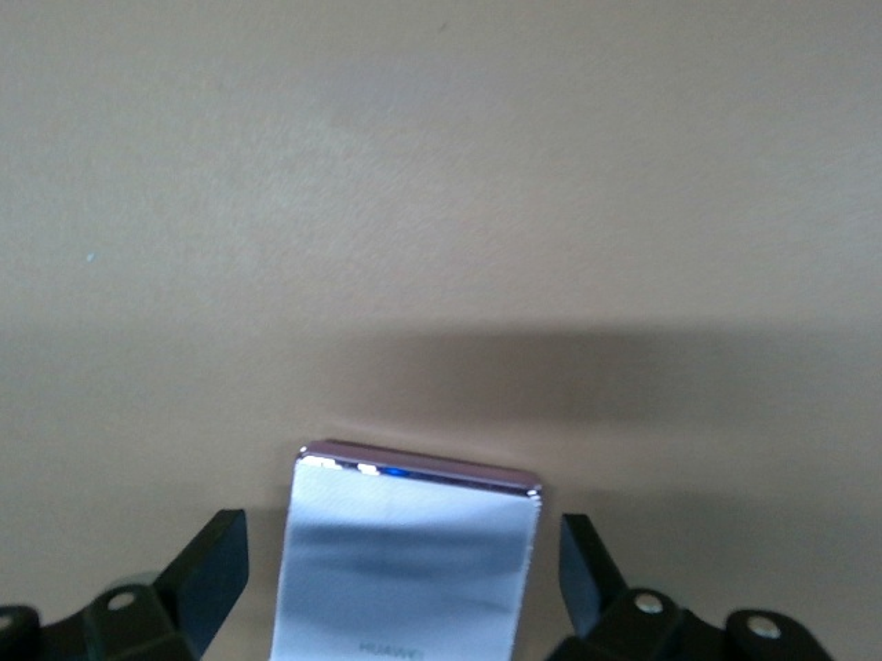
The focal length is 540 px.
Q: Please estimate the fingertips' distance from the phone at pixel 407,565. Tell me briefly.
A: The phone at pixel 407,565 lies roughly 0.4 in from the fingertips.
